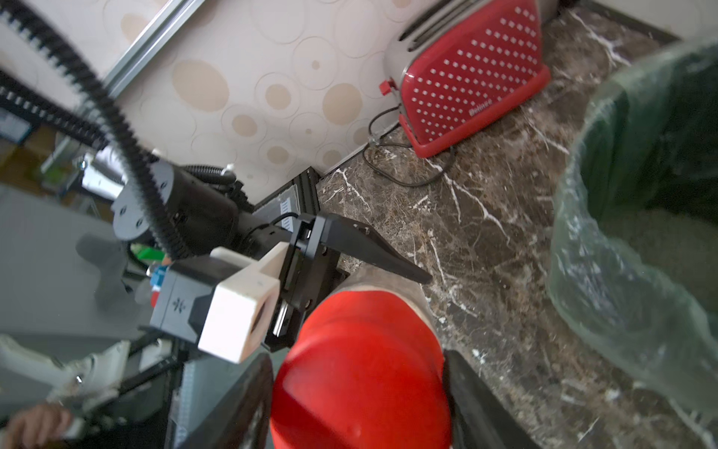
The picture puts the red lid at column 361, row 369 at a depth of 0.081 meters.
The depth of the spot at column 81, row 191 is 0.327 meters.
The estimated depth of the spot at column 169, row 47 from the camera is 0.477 meters.
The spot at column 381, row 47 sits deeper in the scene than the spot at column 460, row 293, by 0.144 meters.
